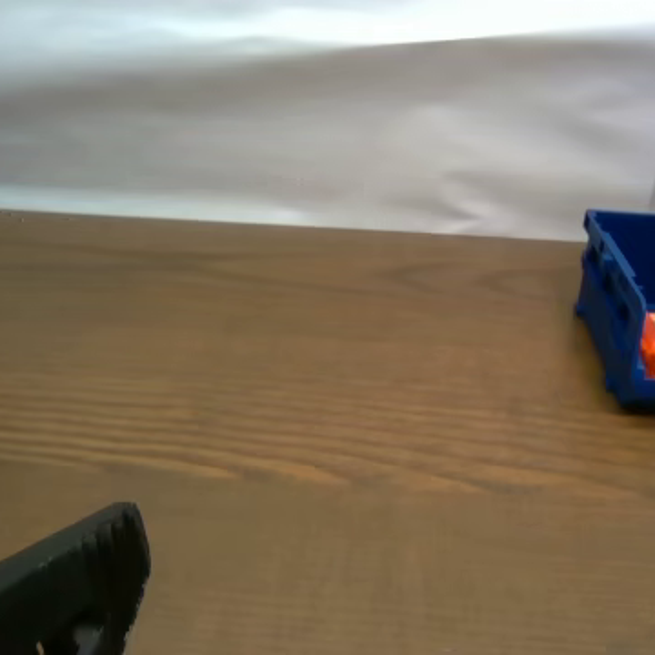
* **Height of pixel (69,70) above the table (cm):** 14
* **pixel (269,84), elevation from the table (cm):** 14
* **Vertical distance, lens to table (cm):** 25
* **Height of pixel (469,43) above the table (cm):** 18
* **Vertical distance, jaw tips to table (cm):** 16
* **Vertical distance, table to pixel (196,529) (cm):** 0
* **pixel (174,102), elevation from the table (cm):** 12
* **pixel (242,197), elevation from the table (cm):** 3
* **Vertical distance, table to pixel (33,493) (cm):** 0
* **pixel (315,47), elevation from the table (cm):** 17
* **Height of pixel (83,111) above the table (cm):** 11
